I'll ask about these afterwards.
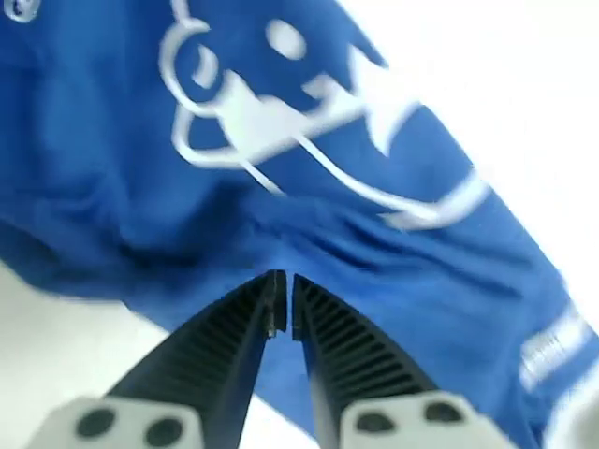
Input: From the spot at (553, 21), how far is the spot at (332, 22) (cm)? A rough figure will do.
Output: Around 8 cm.
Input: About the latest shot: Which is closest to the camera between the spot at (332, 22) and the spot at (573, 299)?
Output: The spot at (332, 22) is closer.
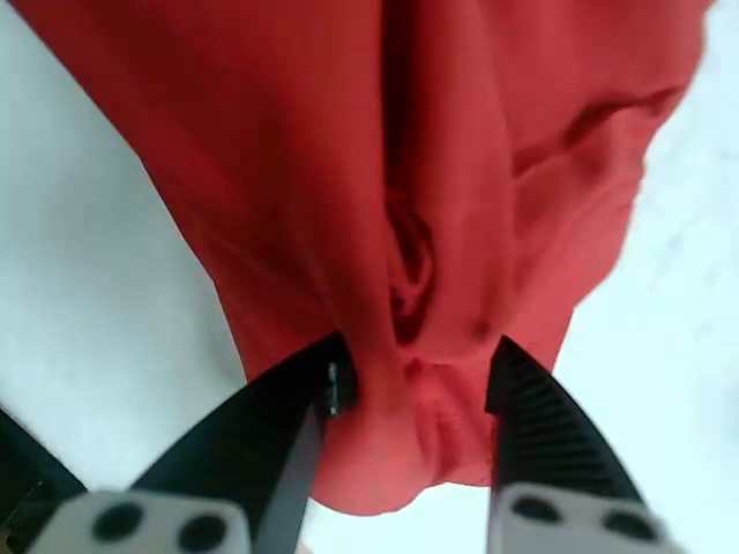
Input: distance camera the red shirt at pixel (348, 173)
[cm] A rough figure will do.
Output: 14 cm, roughly.
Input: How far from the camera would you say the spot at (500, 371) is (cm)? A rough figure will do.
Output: Estimated at 12 cm.
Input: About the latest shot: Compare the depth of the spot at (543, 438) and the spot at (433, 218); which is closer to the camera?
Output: The spot at (543, 438), I think.
